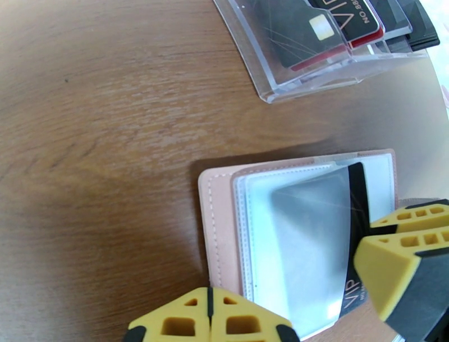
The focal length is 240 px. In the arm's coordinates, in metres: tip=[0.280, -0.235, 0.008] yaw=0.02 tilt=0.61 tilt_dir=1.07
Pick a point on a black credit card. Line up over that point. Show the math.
Black credit card: pixel (354, 16)
Where the gripper would land: (218, 291)
Error right in the picture ≈ 0.038 m
Error up in the picture ≈ 0.109 m
Picture right, in the arm's axes = (cos(yaw), sin(yaw)) = (cos(0.02), sin(0.02)) = (1.000, 0.020)
Picture up, in the arm's axes = (-sin(yaw), cos(yaw)) = (-0.020, 1.000)
Move = error right * picture right + error up * picture up = 0.038 * (1.000, 0.020) + 0.109 * (-0.020, 1.000) = (0.036, 0.110) m
Goal = tip + move = (0.280, -0.235) + (0.036, 0.110) = (0.316, -0.125) m
Distance to move = sqrt(0.036^2 + 0.110^2) = 0.116 m
Lined up before the move (within 0.02 m)? 0.116 >= 0.02, so no
